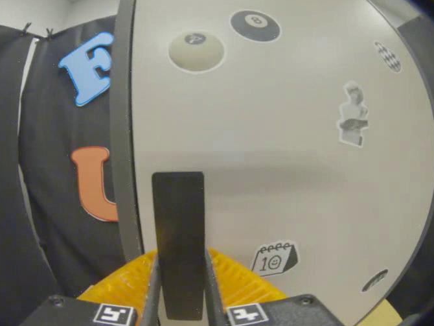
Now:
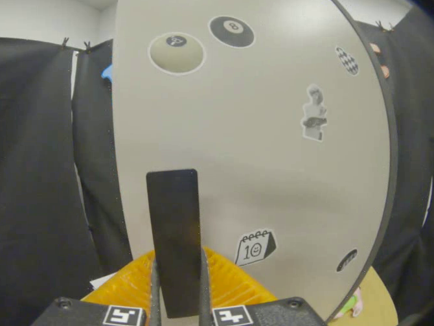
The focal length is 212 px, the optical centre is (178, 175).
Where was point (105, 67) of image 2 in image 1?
[64, 55]
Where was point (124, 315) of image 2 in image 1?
on the gripper
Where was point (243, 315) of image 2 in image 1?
on the gripper
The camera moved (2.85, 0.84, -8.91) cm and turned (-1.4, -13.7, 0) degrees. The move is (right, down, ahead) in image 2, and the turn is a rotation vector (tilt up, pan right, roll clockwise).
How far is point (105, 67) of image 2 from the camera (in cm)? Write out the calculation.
Same point in image 1: (64, 55)
Lens distortion: too large to triangulate
Estimated depth ≈ 77.5 cm
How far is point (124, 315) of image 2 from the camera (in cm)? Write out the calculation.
Same point in image 1: it moves with the camera, so can't triangulate
Estimated depth ≈ 6.1 cm
